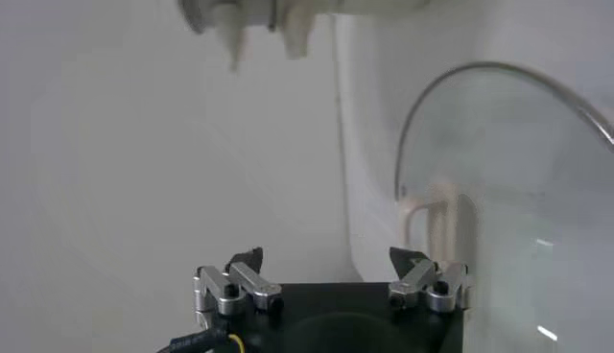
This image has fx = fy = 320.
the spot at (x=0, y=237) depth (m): 0.585
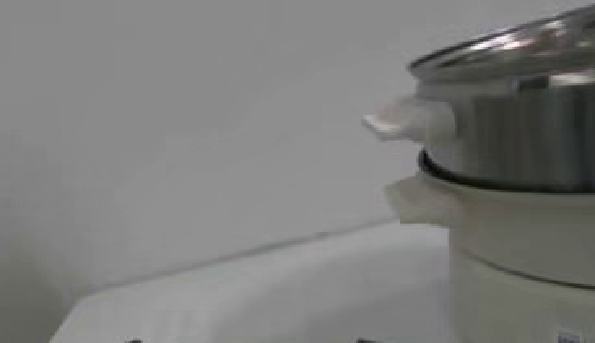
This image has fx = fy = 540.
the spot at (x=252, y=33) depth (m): 0.686
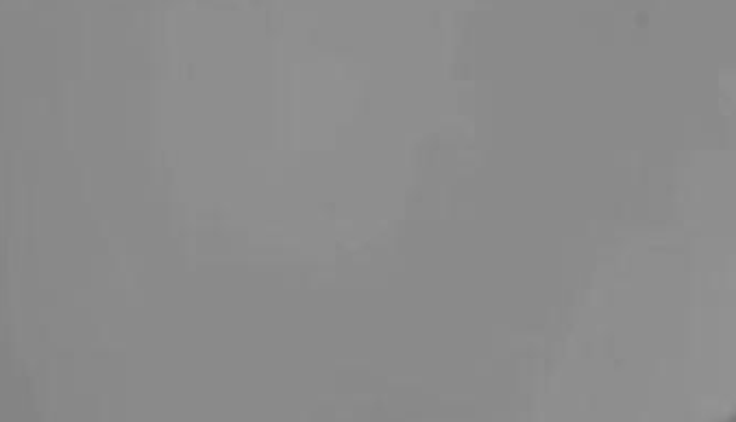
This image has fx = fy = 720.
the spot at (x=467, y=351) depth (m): 0.644
